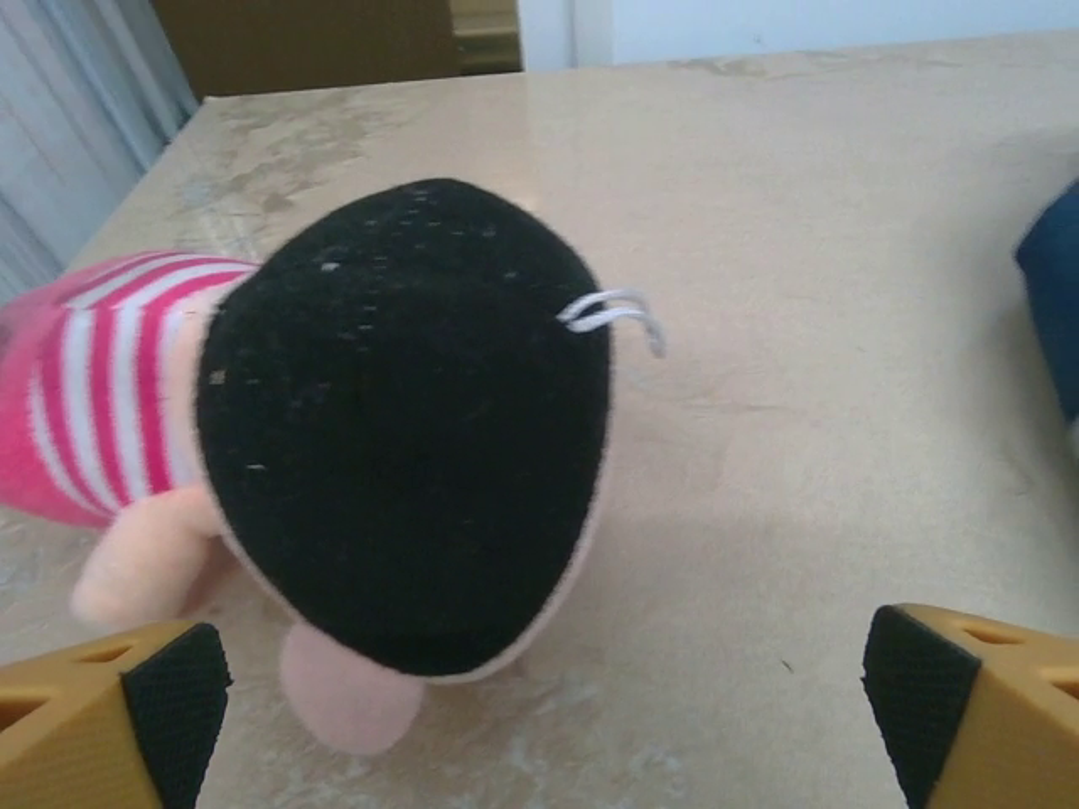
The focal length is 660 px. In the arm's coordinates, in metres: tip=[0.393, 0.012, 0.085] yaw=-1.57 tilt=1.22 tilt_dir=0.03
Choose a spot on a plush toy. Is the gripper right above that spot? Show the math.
Plush toy: at (403, 422)
Where the gripper would land: (574, 783)
Error right in the picture: about -0.026 m
Error up in the picture: about 0.043 m
Picture right, in the arm's axes = (cos(yaw), sin(yaw)) = (cos(-1.57), sin(-1.57)) = (0.001, -1.000)
Picture up, in the arm's axes = (-sin(yaw), cos(yaw)) = (1.000, 0.001)
Move = error right * picture right + error up * picture up = -0.026 * (0.001, -1.000) + 0.043 * (1.000, 0.001) = (0.043, 0.026) m
Goal = tip + move = (0.393, 0.012) + (0.043, 0.026) = (0.436, 0.038) m
Distance to move = sqrt(0.043^2 + 0.026^2) = 0.050 m
Lined up (within 0.02 m)? 0.050 >= 0.02, so no
